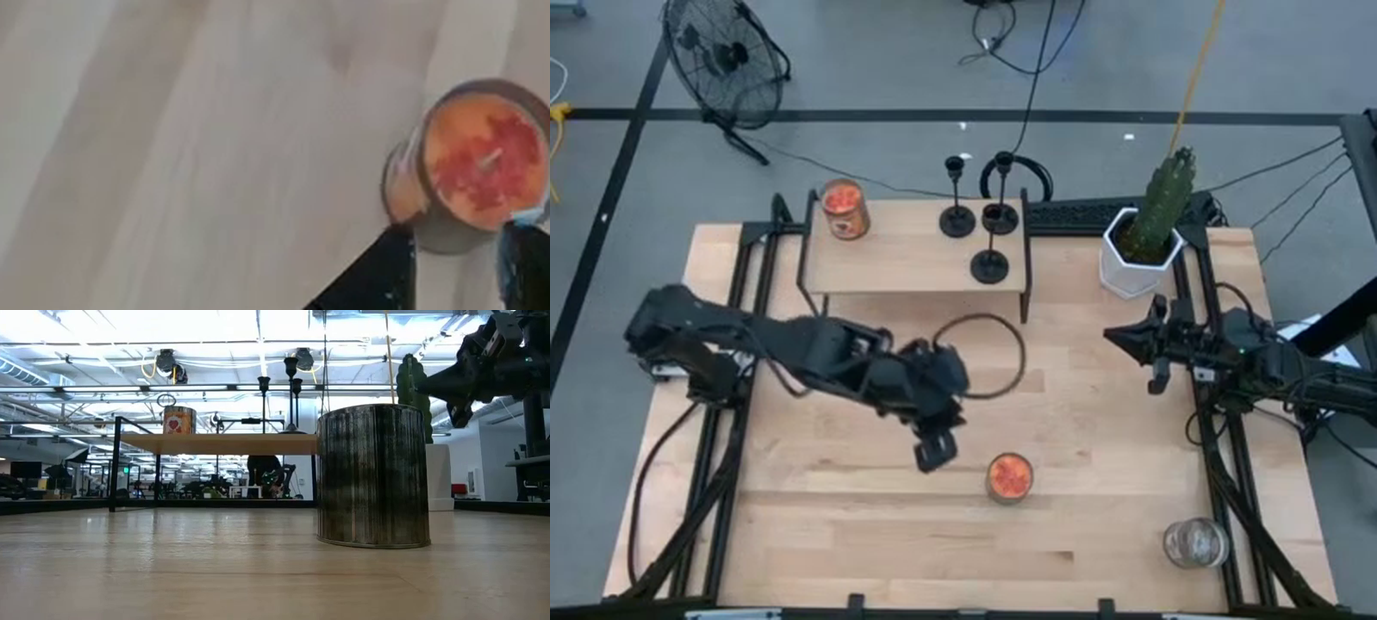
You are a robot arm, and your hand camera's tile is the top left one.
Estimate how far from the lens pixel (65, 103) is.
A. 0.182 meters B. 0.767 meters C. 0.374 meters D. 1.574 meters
C
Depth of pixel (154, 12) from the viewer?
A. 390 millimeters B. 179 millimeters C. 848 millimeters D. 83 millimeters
A
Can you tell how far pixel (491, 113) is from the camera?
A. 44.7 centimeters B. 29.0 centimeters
B
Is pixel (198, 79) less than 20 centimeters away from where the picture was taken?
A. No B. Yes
A
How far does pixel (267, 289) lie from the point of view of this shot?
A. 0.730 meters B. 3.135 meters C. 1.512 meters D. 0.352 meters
D
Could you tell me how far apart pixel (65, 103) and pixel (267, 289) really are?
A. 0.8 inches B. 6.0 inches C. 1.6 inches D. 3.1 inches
B
